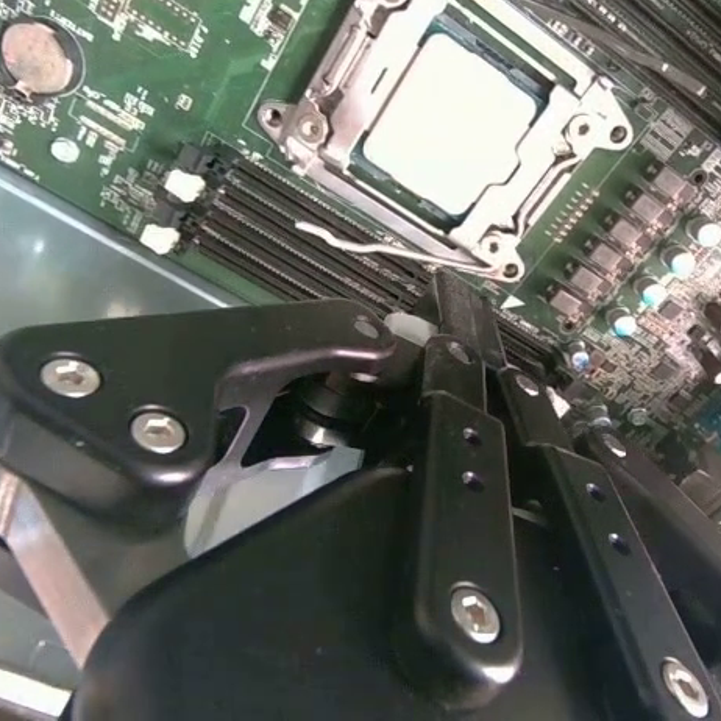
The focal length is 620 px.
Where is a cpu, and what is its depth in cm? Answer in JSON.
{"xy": [450, 116], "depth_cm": 19.0}
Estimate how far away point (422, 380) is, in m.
0.11
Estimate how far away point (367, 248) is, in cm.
21.8
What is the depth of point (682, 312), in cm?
23.2
